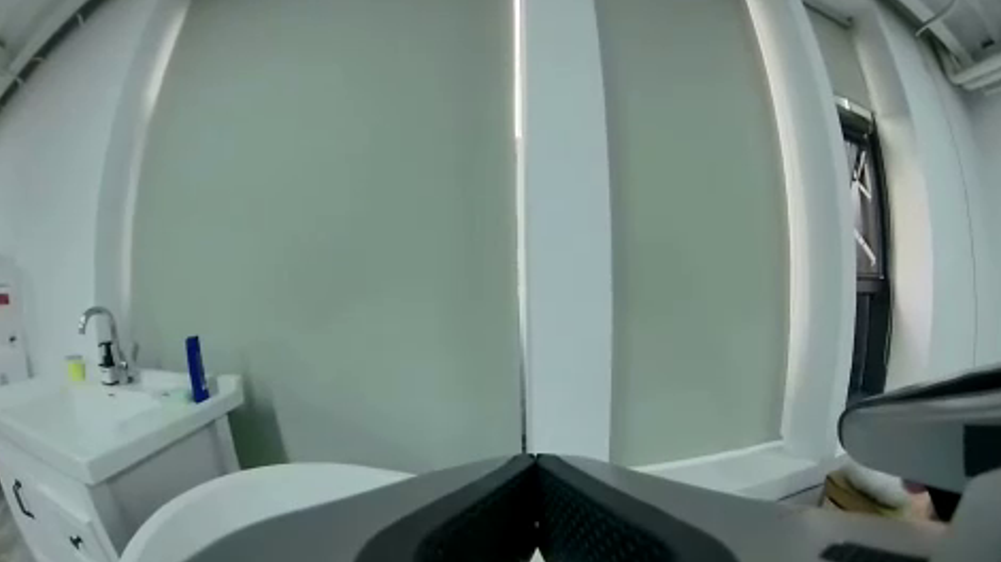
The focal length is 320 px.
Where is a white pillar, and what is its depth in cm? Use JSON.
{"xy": [552, 184], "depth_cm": 77.3}
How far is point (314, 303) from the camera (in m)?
0.850
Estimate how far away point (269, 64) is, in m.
0.784
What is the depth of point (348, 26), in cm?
80.9
